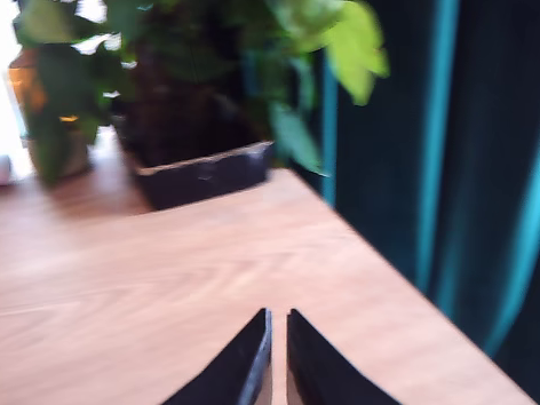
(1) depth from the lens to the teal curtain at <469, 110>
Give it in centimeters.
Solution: 63.7 centimeters.
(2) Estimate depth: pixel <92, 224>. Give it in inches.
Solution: 17.3 inches.
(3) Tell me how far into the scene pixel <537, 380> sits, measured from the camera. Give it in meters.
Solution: 0.806 meters.
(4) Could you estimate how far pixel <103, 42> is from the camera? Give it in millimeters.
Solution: 425 millimeters.
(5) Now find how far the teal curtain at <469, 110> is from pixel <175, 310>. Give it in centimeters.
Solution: 46.4 centimeters.
